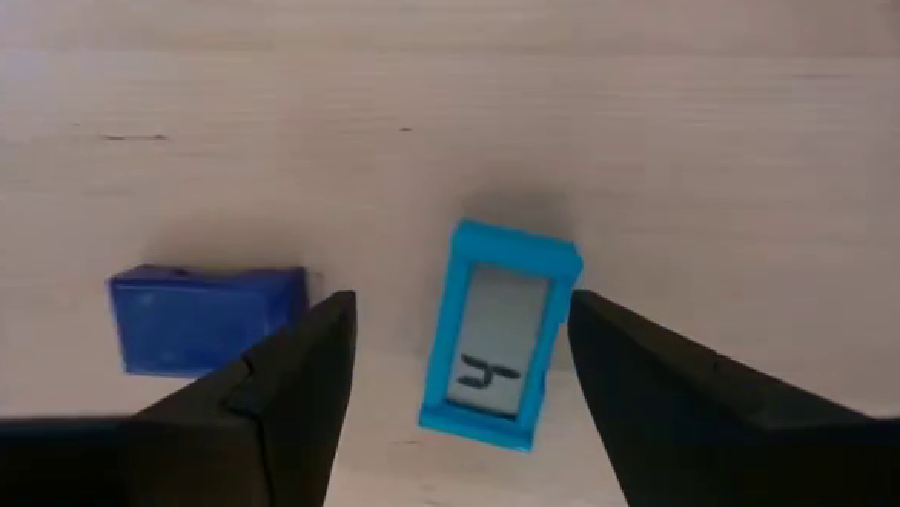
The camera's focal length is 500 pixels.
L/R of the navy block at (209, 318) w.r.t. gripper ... left
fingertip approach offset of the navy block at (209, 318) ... 3.9 cm
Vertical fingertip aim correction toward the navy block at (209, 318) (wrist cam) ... down
